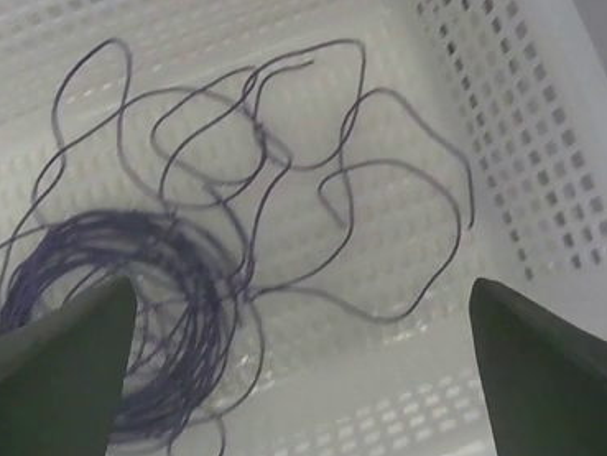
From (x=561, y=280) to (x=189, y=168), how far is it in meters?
0.22

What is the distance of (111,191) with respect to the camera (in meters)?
0.40

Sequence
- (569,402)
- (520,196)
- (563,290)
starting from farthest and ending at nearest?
1. (520,196)
2. (563,290)
3. (569,402)

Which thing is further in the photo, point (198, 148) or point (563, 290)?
point (198, 148)

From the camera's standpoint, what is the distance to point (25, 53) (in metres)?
0.35

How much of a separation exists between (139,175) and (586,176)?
0.25 m

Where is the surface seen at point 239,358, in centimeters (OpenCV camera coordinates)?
(-3.5, 7.3, 37.6)

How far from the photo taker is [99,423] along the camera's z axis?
13.2 cm

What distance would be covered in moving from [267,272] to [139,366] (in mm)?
90

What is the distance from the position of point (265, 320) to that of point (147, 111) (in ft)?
0.48

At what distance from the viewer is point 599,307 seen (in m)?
0.30

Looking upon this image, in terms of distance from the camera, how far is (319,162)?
0.40 m

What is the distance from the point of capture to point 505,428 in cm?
12.9

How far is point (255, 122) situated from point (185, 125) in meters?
0.04

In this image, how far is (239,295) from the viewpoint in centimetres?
38.0

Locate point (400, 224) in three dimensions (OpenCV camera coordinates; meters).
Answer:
(0.060, -0.004, 0.394)

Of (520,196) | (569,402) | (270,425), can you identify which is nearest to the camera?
(569,402)

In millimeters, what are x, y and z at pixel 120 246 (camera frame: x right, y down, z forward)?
(-105, 9, 383)

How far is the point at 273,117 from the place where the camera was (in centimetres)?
40.6

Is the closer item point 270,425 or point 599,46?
point 599,46

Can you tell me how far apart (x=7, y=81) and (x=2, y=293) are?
4.77 inches

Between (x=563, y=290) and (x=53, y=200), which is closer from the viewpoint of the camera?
(x=563, y=290)

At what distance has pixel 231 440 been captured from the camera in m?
0.38
